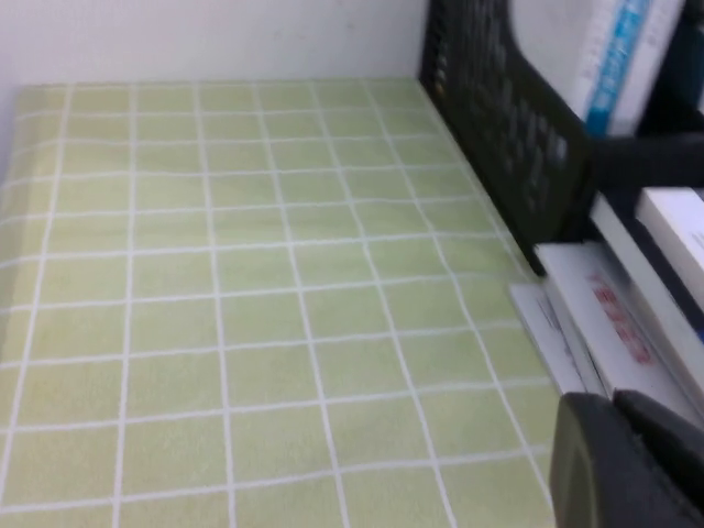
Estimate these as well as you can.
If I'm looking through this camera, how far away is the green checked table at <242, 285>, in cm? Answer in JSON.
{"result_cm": 39.5}
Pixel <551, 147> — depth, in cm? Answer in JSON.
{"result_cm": 40.3}
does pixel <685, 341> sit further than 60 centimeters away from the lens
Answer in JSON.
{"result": false}
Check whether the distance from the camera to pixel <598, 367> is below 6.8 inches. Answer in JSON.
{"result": false}
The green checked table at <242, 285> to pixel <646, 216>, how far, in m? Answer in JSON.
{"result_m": 0.228}
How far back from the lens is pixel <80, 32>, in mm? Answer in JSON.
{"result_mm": 523}
